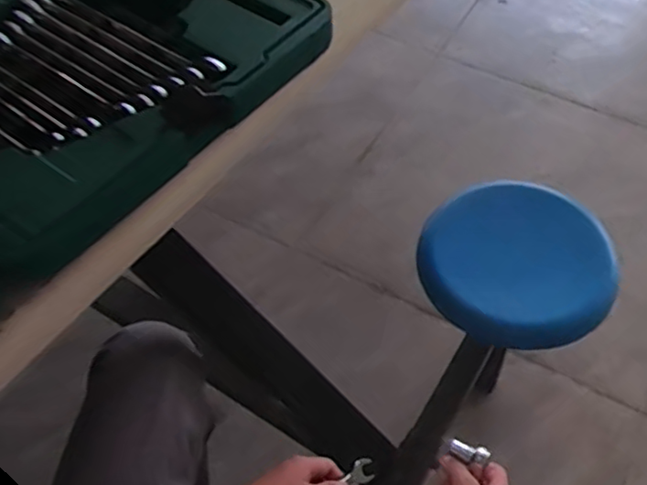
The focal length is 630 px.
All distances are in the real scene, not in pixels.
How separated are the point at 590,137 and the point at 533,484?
0.93 m

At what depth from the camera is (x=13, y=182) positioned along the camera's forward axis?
0.50 metres

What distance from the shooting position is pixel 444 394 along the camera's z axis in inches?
34.34

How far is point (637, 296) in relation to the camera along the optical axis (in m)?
1.31

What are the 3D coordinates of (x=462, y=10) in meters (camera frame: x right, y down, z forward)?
(0.429, -0.716, 1.907)

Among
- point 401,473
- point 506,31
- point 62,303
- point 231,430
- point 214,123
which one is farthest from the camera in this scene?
point 506,31

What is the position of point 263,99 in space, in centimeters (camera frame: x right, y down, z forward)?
(-5.5, -13.3, 58.6)

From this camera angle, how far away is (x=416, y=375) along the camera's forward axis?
1.26 m

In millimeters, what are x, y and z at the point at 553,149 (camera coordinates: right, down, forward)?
(604, -244, 1613)

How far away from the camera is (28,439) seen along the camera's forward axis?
127.3 cm

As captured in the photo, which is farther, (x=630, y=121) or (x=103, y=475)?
(x=630, y=121)

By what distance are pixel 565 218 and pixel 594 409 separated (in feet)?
1.54

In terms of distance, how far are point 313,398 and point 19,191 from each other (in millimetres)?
556

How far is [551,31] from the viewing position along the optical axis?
71.42 inches

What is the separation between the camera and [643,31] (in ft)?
5.99

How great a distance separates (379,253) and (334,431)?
1.796ft

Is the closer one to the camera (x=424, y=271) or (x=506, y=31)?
(x=424, y=271)

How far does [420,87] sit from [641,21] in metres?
0.80

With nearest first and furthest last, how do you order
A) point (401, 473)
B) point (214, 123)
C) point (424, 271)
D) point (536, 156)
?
1. point (214, 123)
2. point (401, 473)
3. point (424, 271)
4. point (536, 156)

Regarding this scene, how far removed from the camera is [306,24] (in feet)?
1.92

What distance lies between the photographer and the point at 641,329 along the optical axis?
127.1 cm

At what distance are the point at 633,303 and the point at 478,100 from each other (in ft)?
2.19
